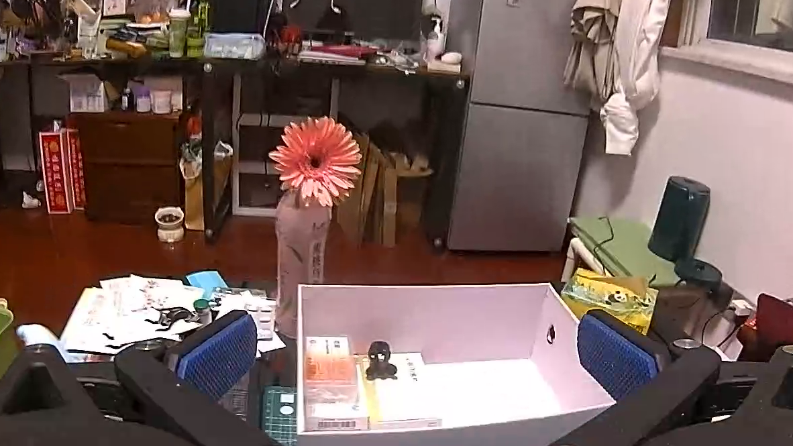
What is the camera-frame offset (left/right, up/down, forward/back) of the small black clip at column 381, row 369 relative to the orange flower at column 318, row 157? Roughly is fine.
7 cm right, then 23 cm down, then 2 cm back

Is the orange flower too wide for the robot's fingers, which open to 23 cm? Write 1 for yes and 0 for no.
0

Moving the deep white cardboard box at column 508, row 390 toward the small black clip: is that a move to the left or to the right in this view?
left

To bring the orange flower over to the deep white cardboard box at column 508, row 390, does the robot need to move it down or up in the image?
down

